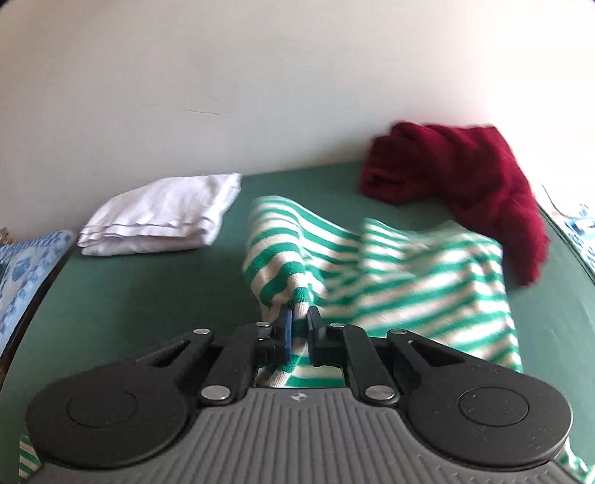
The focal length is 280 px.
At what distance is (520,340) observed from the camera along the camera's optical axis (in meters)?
0.17

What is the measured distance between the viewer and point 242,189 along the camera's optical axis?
433 millimetres

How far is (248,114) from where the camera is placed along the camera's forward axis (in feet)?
1.42

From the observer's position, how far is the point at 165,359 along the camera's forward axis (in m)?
0.07

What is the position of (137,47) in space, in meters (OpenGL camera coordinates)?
(-0.277, 0.336, -0.336)

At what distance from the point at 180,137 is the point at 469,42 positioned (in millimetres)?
546

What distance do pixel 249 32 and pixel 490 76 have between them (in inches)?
16.64

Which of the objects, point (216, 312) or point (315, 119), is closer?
point (216, 312)

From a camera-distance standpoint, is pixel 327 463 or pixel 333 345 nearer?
pixel 327 463

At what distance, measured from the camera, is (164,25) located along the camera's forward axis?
1.042 feet

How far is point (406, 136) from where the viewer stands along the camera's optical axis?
36.0cm

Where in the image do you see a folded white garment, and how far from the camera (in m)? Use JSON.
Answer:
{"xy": [159, 217], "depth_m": 0.344}

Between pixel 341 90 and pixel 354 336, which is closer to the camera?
pixel 354 336

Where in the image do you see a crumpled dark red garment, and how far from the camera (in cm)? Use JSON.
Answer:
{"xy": [467, 183], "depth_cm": 29.3}

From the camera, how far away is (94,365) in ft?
0.68

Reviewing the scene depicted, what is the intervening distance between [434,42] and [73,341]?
661 mm

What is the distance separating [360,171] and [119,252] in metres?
0.38

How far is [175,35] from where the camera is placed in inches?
13.09

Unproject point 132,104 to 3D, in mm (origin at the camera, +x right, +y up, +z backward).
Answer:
(-305, 254, -406)
